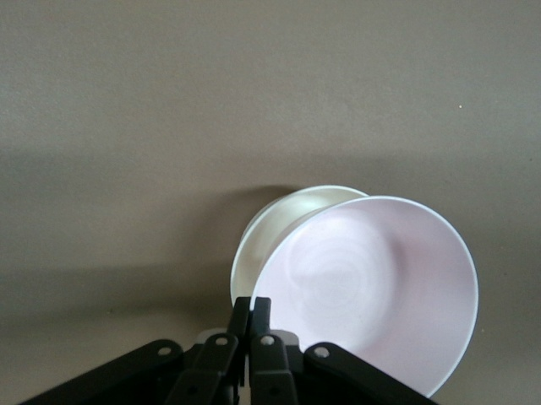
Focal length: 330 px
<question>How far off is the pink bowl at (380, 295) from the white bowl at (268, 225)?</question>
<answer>Approx. 8.8 cm</answer>
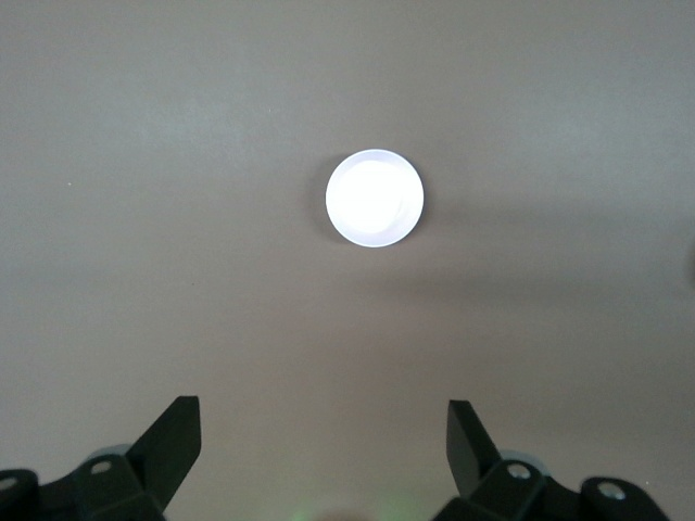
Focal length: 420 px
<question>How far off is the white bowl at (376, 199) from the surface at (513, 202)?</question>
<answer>Approx. 18.2 cm</answer>
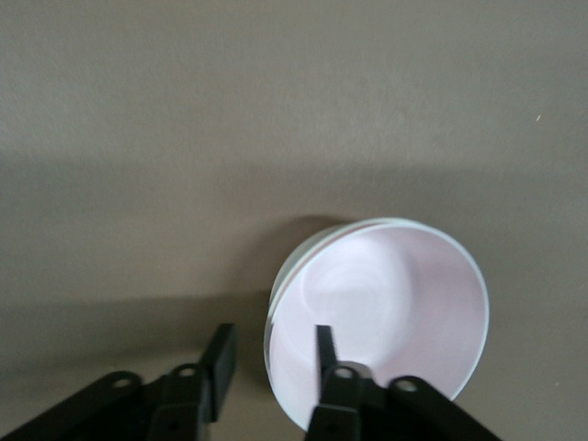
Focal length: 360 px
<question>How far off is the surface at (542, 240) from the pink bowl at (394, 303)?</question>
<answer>Approx. 12.3 cm</answer>
